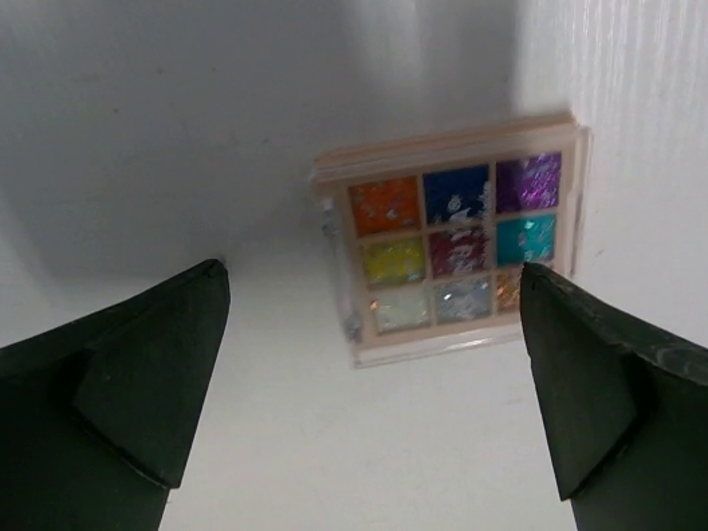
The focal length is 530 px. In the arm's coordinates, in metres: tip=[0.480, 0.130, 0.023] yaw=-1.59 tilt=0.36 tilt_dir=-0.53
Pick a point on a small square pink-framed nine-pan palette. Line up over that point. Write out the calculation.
Small square pink-framed nine-pan palette: at (448, 240)
Spot straight below the gripper: (370, 268)
Offset right in the picture ≈ 0.023 m
Offset up in the picture ≈ 0.007 m
Picture right, in the arm's axes = (cos(yaw), sin(yaw)) = (cos(-1.59), sin(-1.59)) = (-0.019, -1.000)
Picture up, in the arm's axes = (-sin(yaw), cos(yaw)) = (1.000, -0.019)
Move = offset right × picture right + offset up × picture up = 0.023 × (-0.019, -1.000) + 0.007 × (1.000, -0.019) = (0.007, -0.023) m
Goal = tip + move = (0.480, 0.130) + (0.007, -0.023) = (0.487, 0.107) m
Length of the move = √(0.007² + (-0.023)²) = 0.024 m
Lined up already (within 0.02 m)? 0.024 ≥ 0.02, so no
